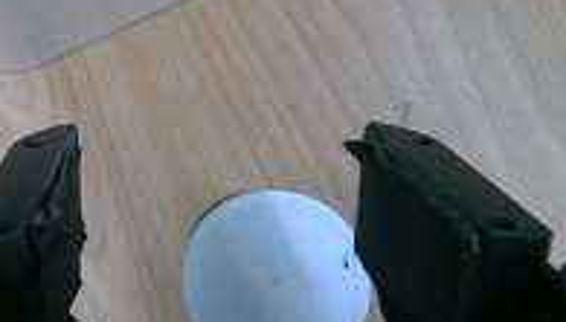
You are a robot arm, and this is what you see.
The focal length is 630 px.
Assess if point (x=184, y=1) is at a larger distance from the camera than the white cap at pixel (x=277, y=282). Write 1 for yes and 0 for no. 1
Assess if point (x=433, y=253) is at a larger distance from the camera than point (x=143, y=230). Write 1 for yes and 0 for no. 0
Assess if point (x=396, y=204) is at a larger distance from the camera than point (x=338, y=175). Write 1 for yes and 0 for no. 0
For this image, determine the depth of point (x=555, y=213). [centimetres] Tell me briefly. Estimated at 20.3cm.
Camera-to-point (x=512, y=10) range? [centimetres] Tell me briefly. About 20.4cm.
